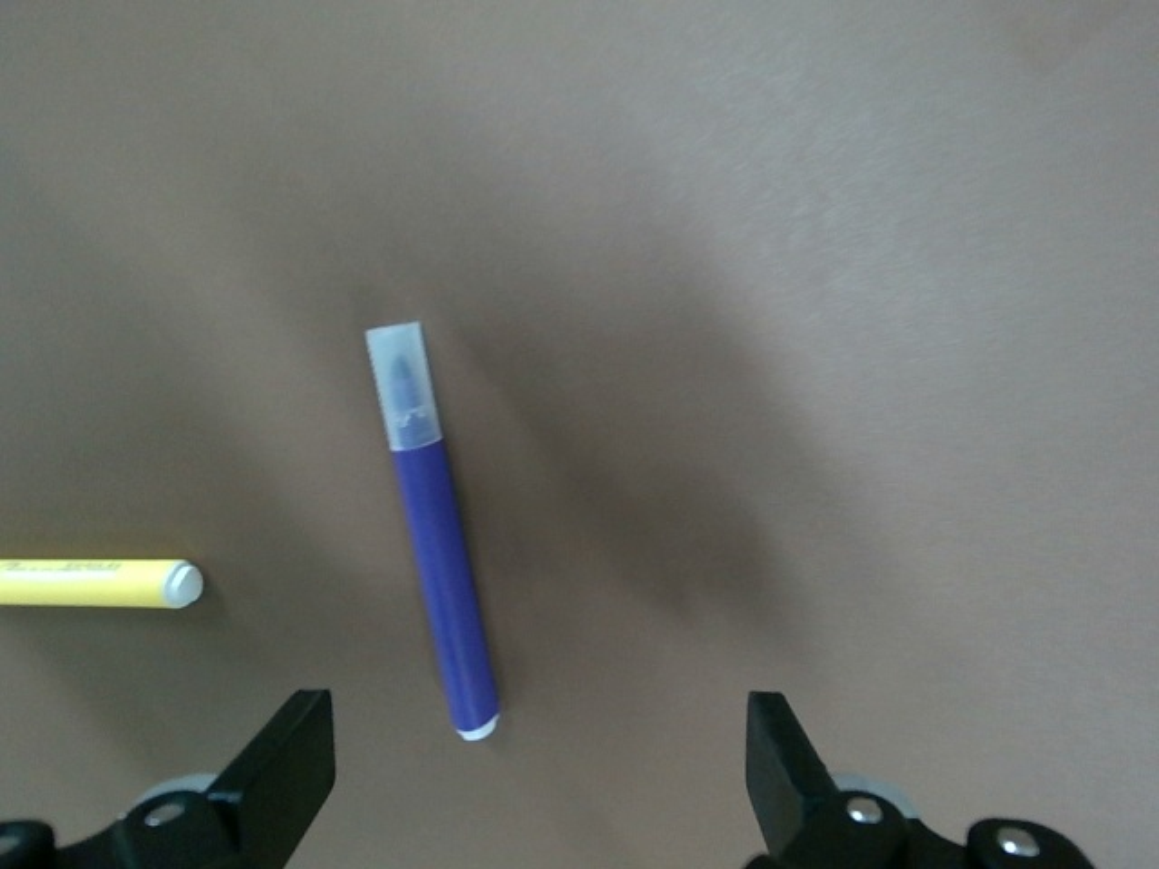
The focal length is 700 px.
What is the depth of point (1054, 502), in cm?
18.9
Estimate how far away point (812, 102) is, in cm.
17.5
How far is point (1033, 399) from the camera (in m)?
0.184
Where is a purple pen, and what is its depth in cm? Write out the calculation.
Pixel: (395, 348)
Opposite edges: (391, 327), (478, 739)
Size in pixels = sqrt((478 - 391)**2 + (739 - 327)**2) = 421 px
Physical size ~ 13.1 cm
Depth = focal length * physical size / size in pixels = 700 * 13.1 / 421 = 21.8 cm
